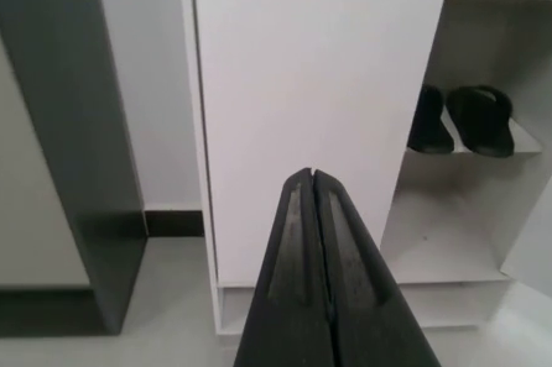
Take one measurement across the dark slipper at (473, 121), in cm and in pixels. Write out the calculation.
Real size ≈ 8.4 cm
Edges: (454, 123), (508, 120)
Apparent size = sqrt((508 - 454)^2 + (123 - 120)^2) = 54 px
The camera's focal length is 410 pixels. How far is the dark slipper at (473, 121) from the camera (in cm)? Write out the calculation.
Distance = focal length * real size / apparent size = 410 * 8.4 / 54 = 63.8 cm
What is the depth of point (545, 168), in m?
0.609
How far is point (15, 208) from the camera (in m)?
0.559
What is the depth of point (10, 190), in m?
0.541
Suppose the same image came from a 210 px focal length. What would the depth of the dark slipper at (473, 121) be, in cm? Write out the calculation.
Distance = focal length * real size / apparent size = 210 * 8.4 / 54 = 32.7 cm
